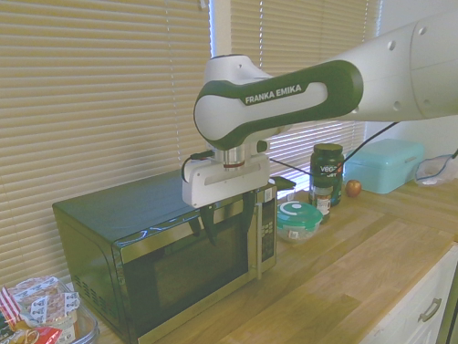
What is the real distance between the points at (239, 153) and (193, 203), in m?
0.123
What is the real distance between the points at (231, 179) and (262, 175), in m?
0.084
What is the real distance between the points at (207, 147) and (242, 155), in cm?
6.6
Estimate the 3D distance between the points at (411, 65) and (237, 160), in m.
0.343
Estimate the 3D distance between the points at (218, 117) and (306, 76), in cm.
13.7
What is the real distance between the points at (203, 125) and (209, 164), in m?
0.136
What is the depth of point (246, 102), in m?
0.482
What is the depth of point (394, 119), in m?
0.441
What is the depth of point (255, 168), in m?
0.741
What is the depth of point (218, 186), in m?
0.688
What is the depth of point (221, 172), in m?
0.684
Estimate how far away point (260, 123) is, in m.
0.482
